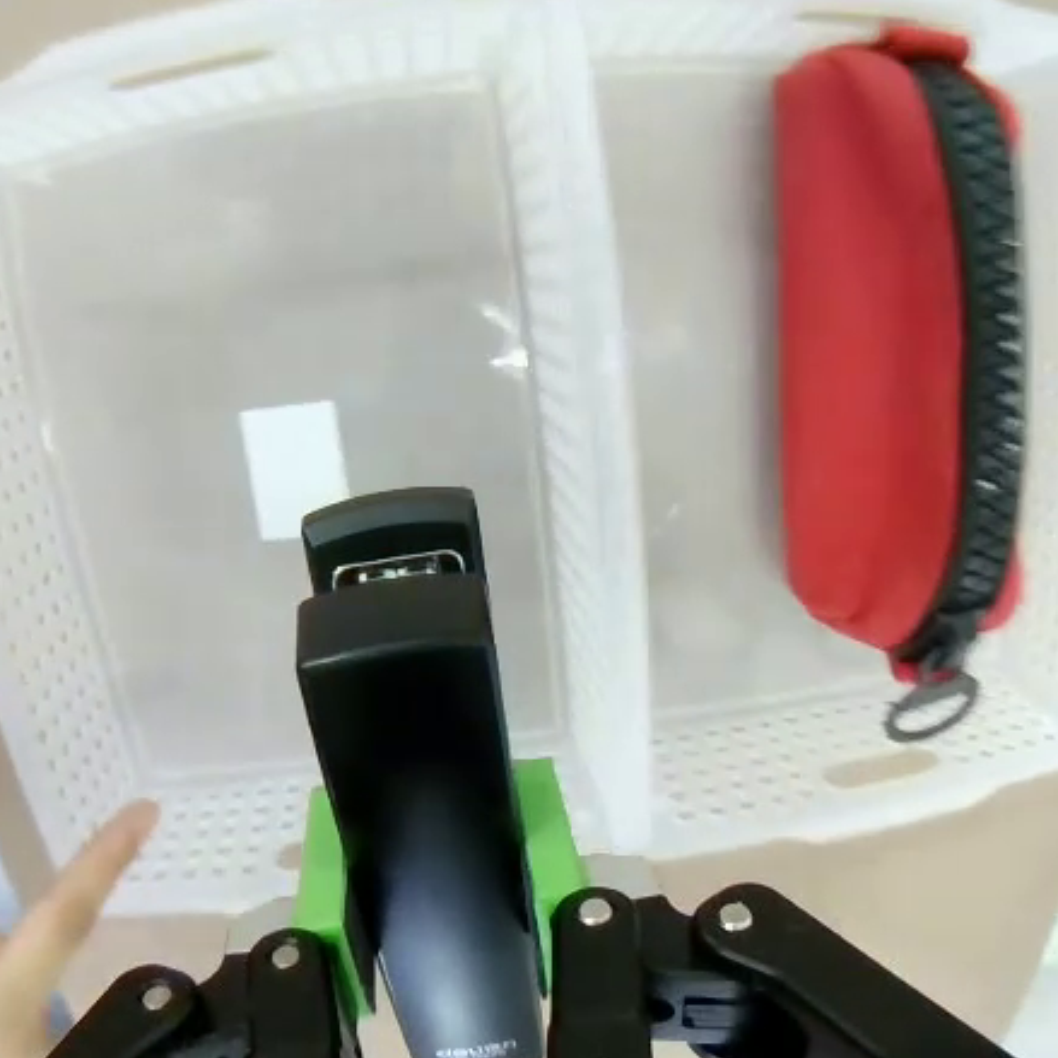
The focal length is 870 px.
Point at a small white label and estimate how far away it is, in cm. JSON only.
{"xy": [297, 463], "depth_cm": 30.4}
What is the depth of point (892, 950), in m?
0.393
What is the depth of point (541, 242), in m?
0.257
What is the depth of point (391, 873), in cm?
12.5
